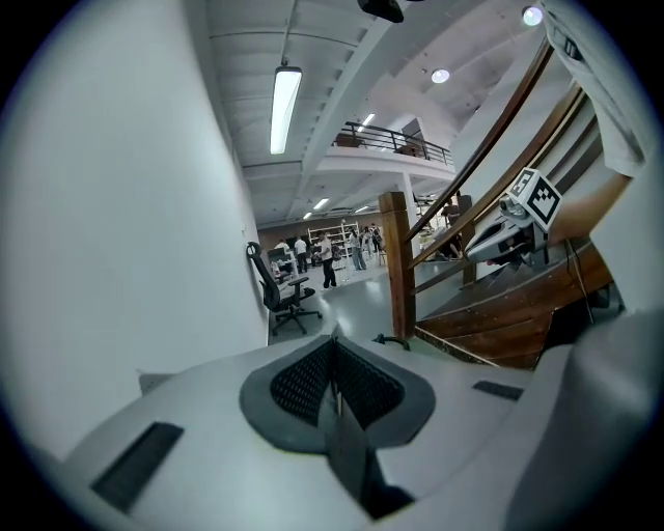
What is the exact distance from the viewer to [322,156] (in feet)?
7.147

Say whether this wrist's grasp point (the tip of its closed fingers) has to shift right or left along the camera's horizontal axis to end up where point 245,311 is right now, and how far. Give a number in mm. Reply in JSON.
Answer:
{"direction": "left", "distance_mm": 642}

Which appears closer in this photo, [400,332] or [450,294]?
[400,332]

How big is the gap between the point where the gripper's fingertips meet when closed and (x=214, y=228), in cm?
97.8

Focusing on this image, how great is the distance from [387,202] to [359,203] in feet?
13.933

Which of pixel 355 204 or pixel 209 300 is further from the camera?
pixel 355 204

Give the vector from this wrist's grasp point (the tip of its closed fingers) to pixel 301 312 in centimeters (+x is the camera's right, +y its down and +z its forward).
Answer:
(-39.2, 60.2, 185.4)

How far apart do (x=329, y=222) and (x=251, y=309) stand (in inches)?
183.60

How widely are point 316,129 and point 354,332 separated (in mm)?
2561

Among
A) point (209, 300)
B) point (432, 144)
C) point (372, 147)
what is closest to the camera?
point (209, 300)

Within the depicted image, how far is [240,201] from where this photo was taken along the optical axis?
1.768 meters

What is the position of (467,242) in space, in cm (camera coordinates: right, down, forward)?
(176.8, -26.5, 164.0)

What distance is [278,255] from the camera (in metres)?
5.169

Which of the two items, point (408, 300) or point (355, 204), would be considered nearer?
point (408, 300)

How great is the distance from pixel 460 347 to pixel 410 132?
6.865m

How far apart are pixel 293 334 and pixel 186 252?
153.5cm

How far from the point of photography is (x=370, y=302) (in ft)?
7.341

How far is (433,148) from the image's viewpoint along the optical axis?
4.067 m

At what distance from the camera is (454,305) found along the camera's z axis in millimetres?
1174

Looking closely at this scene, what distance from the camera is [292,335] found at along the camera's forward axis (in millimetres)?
1682

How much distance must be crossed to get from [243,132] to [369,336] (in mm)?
2778

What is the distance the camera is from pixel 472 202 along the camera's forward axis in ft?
5.053

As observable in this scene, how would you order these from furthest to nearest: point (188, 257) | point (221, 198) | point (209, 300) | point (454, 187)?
point (221, 198) > point (454, 187) > point (209, 300) > point (188, 257)

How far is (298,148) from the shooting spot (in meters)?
2.174

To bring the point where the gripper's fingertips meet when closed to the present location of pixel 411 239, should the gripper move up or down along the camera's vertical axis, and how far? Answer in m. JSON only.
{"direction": "up", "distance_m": 0.228}

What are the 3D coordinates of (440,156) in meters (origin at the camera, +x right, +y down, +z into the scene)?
(3.753, -3.660, 4.089)

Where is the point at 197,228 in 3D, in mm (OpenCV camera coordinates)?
(-590, -150, 562)
